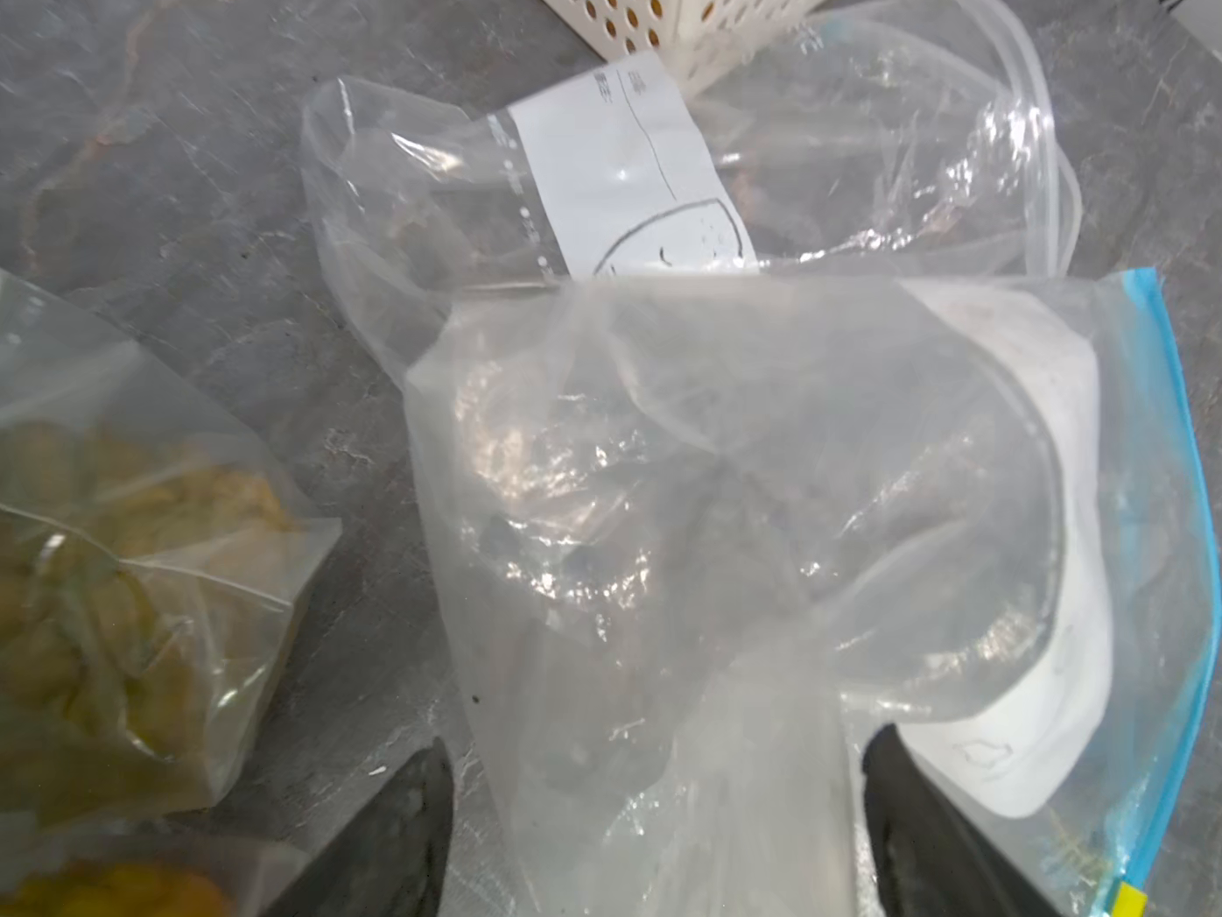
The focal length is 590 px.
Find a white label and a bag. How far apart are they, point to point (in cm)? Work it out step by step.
White label: pixel (632, 192), depth ≈ 23.5 cm
Bag: pixel (72, 542), depth ≈ 13.4 cm
Offset across the image ≈ 16.9 cm
Depth offset = 23.5 - 13.4 = 10.1 cm
Total distance = sqrt(offset across the image^2 + depth offset^2) = sqrt(16.9^2 + 10.1^2) = 19.7 cm
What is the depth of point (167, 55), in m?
0.29
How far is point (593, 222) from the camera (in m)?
0.23
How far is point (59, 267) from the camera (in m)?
0.25
